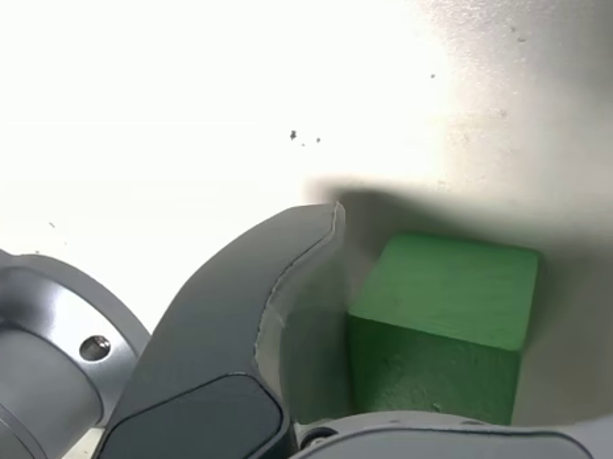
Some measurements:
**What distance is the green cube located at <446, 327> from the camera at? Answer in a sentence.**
By my estimate, the green cube located at <446, 327> is 11 centimetres from the camera.

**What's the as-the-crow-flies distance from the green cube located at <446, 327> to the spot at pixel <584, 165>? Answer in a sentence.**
The actual distance between the green cube located at <446, 327> and the spot at pixel <584, 165> is close to 5 centimetres.

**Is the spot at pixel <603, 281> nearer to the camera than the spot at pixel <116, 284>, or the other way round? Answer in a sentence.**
Weighing the spot at pixel <116, 284> against the spot at pixel <603, 281> for camera distance, the nearer is the spot at pixel <603, 281>.

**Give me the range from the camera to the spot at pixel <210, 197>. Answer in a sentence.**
The spot at pixel <210, 197> appears at a camera distance of 17 centimetres.

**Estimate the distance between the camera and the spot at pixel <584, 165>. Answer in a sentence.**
In this image, the depth of the spot at pixel <584, 165> is roughly 11 centimetres.

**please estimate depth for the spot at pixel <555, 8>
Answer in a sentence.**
The spot at pixel <555, 8> appears at a camera distance of 10 centimetres.

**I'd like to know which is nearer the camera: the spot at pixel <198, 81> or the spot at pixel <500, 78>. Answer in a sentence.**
The spot at pixel <198, 81> and the spot at pixel <500, 78> differ in depth, and the closer of them is the spot at pixel <500, 78>.

